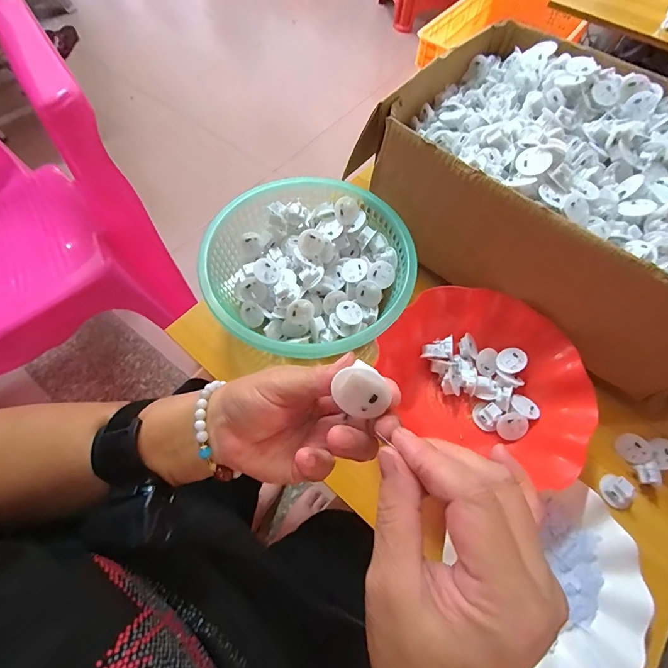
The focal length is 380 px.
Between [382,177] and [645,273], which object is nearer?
[645,273]

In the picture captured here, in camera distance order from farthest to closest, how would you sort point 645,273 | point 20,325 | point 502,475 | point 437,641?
point 20,325 > point 645,273 > point 502,475 > point 437,641

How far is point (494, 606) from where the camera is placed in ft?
0.458

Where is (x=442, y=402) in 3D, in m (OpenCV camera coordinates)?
(0.127, 0.079, 0.448)

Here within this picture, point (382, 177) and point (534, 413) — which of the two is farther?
point (382, 177)

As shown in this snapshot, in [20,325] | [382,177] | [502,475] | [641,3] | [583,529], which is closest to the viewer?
[502,475]

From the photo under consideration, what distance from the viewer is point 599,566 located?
0.381m

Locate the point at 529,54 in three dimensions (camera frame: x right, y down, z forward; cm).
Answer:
(26.3, -37.6, 50.7)

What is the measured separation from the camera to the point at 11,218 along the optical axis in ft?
2.400

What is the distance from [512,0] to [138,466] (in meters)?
1.899

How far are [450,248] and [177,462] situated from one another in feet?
1.223

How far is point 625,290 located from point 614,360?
0.092m

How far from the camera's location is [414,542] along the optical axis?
6.54 inches

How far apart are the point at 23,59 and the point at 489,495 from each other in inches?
30.25

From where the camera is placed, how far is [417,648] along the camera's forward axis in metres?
0.149

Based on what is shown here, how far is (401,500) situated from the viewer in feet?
0.566

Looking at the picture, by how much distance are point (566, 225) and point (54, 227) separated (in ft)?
2.689

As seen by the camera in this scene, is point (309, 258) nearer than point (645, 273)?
No

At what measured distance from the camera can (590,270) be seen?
375 mm

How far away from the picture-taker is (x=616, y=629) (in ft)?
1.156

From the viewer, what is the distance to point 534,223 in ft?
1.238

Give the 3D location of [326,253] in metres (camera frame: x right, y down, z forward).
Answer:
(-0.009, -0.100, 0.470)

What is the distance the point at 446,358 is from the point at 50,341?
24.51 inches
